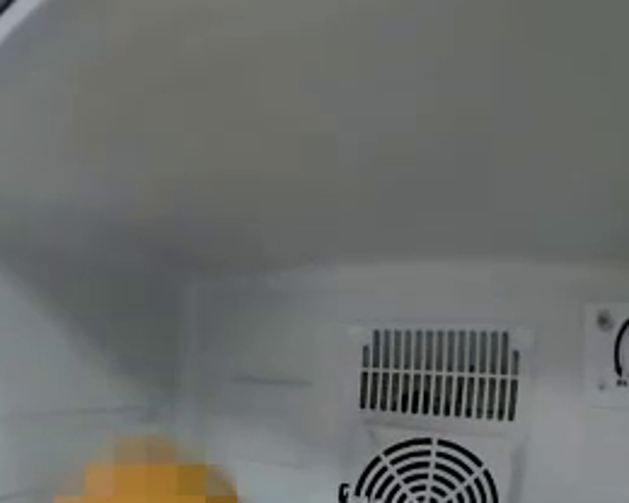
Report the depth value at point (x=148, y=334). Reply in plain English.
The camera is 22.6 cm from point (x=148, y=334).
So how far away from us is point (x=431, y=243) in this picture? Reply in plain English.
20.1 cm from the camera.
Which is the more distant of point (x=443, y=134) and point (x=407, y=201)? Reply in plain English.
That's point (x=407, y=201).
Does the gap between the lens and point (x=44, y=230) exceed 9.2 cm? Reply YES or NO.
YES
